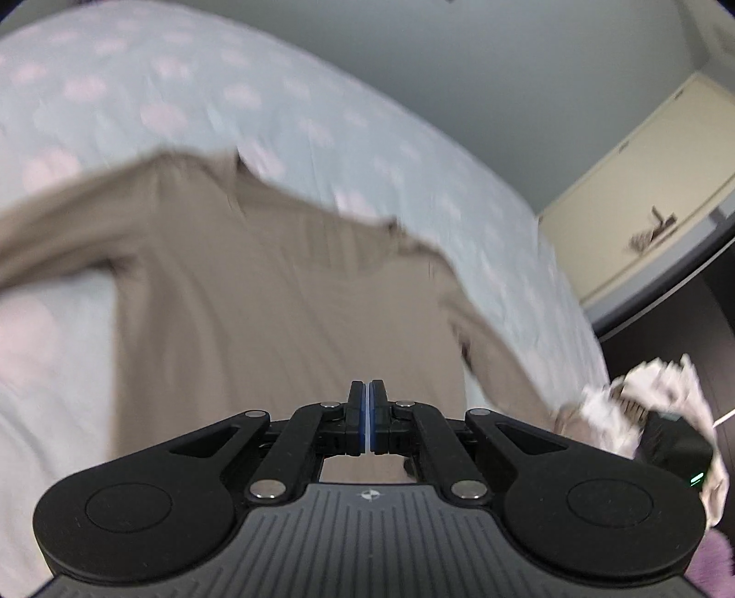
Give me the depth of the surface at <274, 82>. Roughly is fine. 57 cm
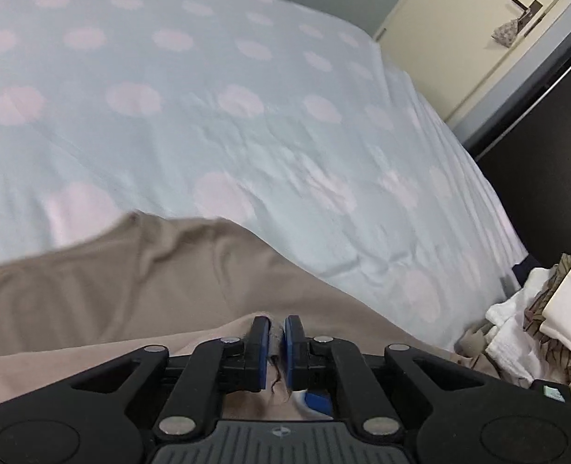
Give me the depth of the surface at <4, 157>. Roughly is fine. 26 cm
